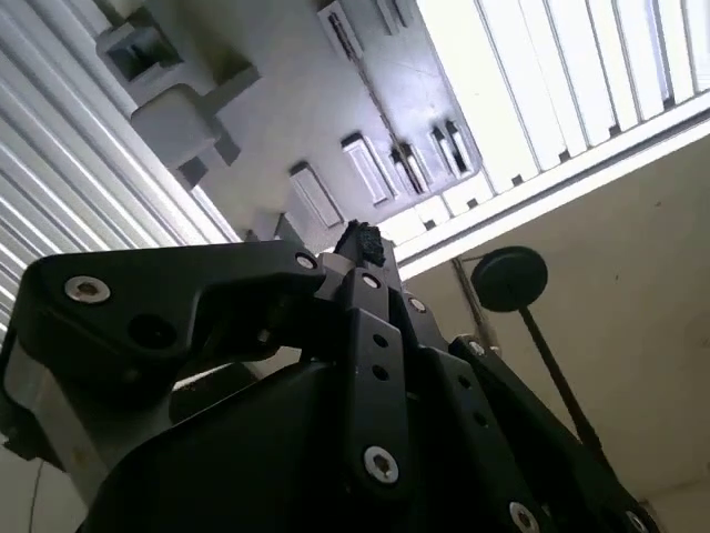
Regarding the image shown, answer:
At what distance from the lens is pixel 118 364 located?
0.206 ft

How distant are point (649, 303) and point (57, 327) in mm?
1683

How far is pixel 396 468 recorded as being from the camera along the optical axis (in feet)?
0.208

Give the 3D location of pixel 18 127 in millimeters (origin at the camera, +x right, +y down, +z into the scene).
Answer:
(-257, -106, 333)

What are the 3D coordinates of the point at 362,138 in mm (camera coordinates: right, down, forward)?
(6, -96, 329)

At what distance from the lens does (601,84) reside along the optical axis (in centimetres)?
32.0

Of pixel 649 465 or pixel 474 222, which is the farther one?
pixel 649 465

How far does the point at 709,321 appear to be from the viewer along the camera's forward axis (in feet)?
4.770

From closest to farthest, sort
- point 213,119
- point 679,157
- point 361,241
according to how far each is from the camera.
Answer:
point 361,241
point 213,119
point 679,157

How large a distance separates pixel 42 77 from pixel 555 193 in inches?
15.87

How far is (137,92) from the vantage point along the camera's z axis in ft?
1.034

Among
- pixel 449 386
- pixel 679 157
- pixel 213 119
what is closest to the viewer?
pixel 449 386

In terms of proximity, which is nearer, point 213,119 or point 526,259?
point 213,119

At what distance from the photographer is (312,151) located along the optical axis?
33.8 centimetres

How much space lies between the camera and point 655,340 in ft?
4.919

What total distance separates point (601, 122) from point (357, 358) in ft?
1.117

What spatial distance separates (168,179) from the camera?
1.172 ft

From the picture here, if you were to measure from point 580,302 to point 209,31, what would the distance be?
1409 millimetres

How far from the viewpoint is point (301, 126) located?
328 mm

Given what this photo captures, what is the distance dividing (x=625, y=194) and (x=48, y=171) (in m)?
1.311

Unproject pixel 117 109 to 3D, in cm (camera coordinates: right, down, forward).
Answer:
(-17.8, -11.8, 32.7)

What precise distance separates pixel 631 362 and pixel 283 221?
164.3 cm

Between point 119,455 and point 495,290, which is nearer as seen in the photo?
point 119,455
